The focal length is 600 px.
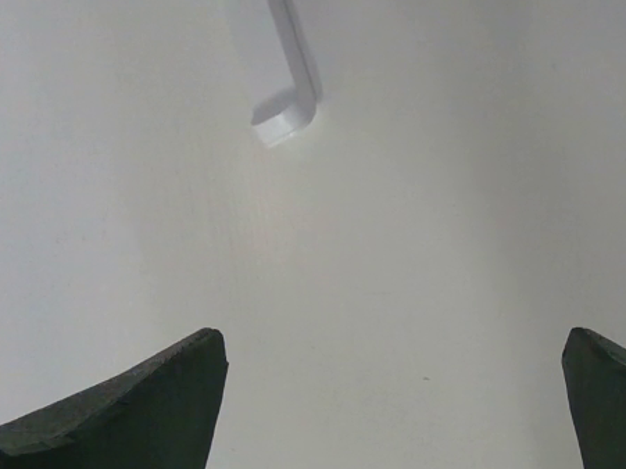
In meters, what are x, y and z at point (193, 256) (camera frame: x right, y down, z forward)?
(-0.069, 0.013, 0.366)

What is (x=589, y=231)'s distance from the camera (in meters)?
0.262

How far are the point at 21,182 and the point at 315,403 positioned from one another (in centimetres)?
25.6

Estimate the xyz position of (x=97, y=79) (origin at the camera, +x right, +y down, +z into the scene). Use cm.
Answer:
(-13.3, -9.6, 40.5)

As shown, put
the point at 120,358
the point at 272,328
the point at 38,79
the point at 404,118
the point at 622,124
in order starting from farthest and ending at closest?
the point at 38,79 → the point at 120,358 → the point at 272,328 → the point at 404,118 → the point at 622,124

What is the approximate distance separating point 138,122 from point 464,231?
0.708ft

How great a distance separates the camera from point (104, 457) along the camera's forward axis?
9.0 cm

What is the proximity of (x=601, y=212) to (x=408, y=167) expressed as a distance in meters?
0.098

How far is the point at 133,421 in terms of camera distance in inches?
3.93

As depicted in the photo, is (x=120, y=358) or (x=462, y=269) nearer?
(x=462, y=269)

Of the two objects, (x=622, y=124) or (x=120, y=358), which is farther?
(x=120, y=358)

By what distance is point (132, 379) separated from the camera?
0.363 ft

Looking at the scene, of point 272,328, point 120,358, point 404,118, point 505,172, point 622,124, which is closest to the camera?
point 622,124

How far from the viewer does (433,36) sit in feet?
0.995

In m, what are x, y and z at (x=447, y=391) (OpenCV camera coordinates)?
(0.068, 0.079, 0.290)

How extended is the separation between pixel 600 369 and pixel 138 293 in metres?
0.317

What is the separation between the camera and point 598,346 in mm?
118

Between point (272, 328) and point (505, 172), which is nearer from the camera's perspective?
point (505, 172)

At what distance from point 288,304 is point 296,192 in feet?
0.203

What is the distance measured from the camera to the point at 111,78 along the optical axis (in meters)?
0.401

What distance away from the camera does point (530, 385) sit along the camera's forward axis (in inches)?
10.68

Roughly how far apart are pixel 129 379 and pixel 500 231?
0.698 ft

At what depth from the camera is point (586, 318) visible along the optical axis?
0.261 meters
